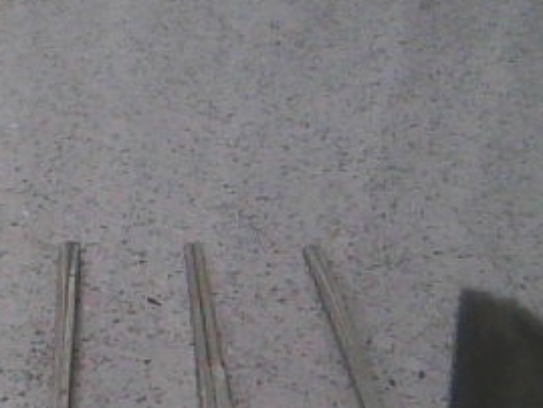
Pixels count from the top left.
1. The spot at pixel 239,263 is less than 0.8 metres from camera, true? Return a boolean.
true
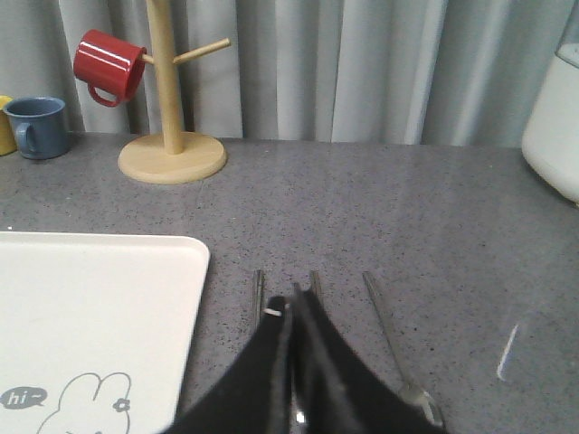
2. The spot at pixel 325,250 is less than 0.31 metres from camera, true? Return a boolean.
false
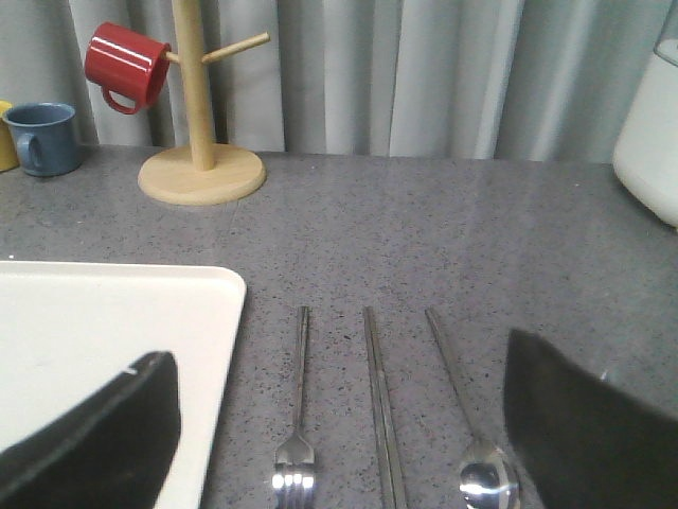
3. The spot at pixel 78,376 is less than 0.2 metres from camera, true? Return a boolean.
false
